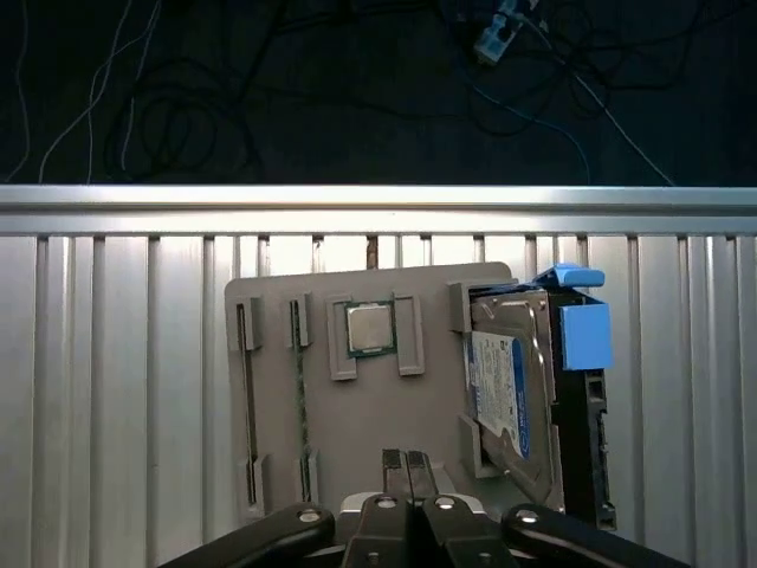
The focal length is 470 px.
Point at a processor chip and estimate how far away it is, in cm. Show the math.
Location: (371, 336)
Opposite edges: (369, 303), (372, 355)
Span in pixels = sqrt((372 - 369)^2 + (355 - 303)^2) = 52 px
True span ≈ 3.6 cm
Distance from the camera = focal length * true span / span in pixels = 470 * 3.6 / 52 = 32.5 cm
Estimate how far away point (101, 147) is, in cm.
116.5
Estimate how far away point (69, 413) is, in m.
0.33
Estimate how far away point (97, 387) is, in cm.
33.3
